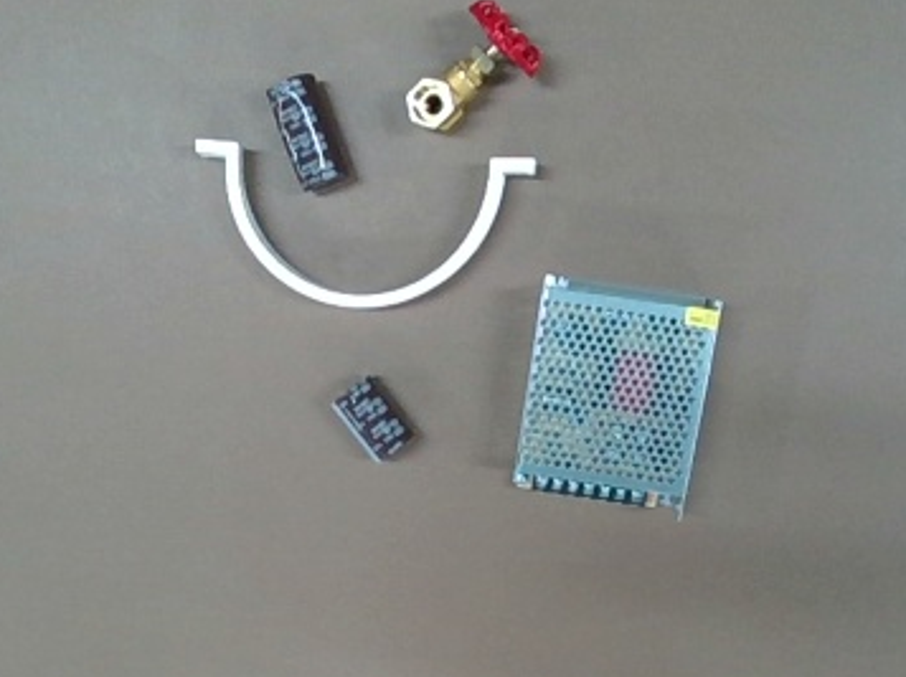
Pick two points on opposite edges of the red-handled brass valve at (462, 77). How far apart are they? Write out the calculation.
Physical size: about 7.4 cm
Endpoints: (414, 122), (514, 29)
Apparent size = sqrt((514 - 414)^2 + (122 - 29)^2) = 137 px
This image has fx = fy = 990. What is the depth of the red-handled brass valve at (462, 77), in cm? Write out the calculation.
Depth = focal length * physical size / apparent size = 990 * 7.4 / 137 = 53.5 cm
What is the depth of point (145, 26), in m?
0.583
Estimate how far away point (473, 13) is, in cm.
53.3
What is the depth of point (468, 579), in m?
0.629
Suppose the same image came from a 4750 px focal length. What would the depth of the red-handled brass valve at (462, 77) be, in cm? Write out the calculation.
Depth = focal length * physical size / apparent size = 4750 * 7.4 / 137 = 256.6 cm
